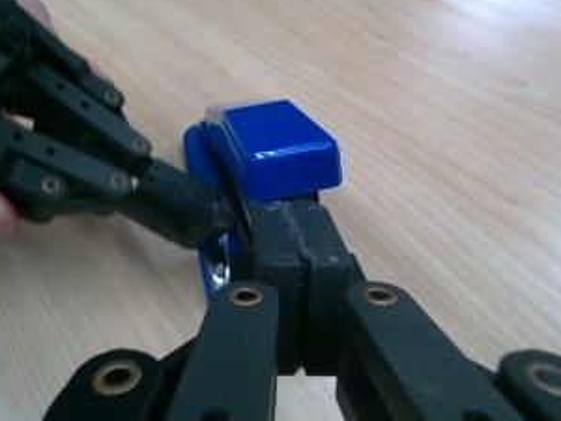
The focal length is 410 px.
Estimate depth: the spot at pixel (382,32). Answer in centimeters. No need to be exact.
30 cm
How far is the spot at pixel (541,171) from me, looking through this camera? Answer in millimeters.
222 mm
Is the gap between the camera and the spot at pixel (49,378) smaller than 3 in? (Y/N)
N
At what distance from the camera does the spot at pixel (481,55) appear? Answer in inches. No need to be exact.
11 in
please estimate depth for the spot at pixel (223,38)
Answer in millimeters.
295 mm
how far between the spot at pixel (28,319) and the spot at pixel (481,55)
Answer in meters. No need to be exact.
0.31 m
